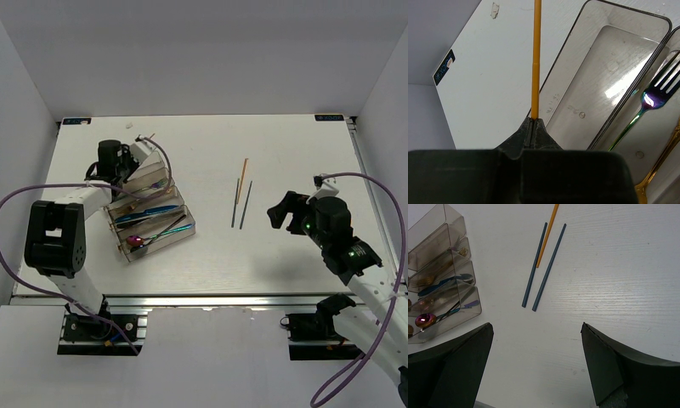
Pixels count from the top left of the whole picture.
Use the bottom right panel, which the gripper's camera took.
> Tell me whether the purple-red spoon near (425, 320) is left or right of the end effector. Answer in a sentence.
To bring the tool in line with the purple-red spoon near (425, 320), nudge it left.
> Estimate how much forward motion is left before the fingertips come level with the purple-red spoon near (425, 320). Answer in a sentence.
Measured along the approach axis, the fingertips are short of the purple-red spoon near (425, 320) by 17.0 cm.
